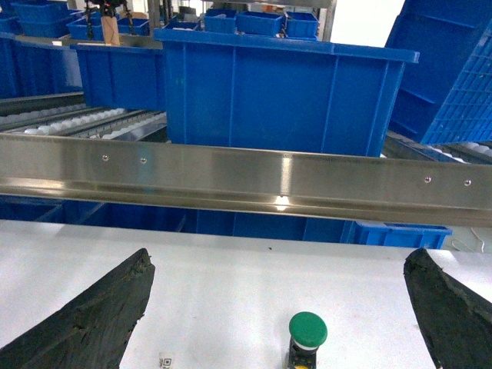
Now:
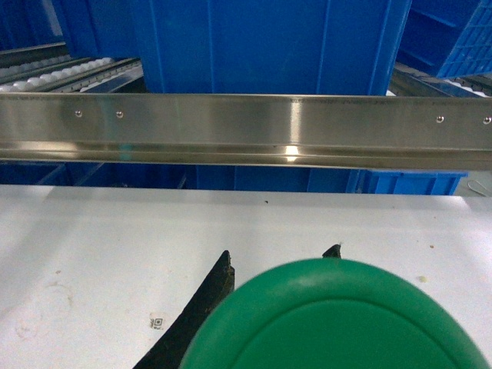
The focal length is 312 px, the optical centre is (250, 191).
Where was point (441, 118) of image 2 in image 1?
[428, 179]
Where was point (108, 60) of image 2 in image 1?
[122, 110]
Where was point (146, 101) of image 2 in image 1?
[169, 151]
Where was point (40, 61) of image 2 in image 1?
[58, 108]
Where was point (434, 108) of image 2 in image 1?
[422, 169]
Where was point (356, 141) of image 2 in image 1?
[355, 196]
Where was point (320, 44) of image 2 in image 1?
[325, 112]
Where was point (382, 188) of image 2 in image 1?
[372, 242]
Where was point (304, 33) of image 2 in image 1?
[312, 102]
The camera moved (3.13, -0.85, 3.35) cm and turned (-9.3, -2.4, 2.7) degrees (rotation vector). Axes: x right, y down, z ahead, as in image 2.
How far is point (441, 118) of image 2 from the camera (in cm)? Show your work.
In image 1: (428, 179)
Lens distortion: small
Corrected for the turn = (428, 179) rotated by (9.3, 2.4, -2.7) degrees = (448, 117)
Parallax in x = 448 - 441 = 7 px, too small to triangulate
Estimated depth ≈ 38.1 cm
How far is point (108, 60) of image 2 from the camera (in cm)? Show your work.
In image 1: (122, 110)
Lens distortion: small
Corrected for the turn = (122, 110) rotated by (9.3, 2.4, -2.7) degrees = (125, 61)
Parallax in x = 125 - 108 = 17 px
Pixels from centre = 125 - 250 = -125 px
Depth = (focal length * move right - pixels from centre * move ahead) / parallax = (312 * 3.13 - (-125) * 3.35) / 17 = (976.56 - (-418.75)) / 17 = 1395.31 / 17 = 82.1 cm
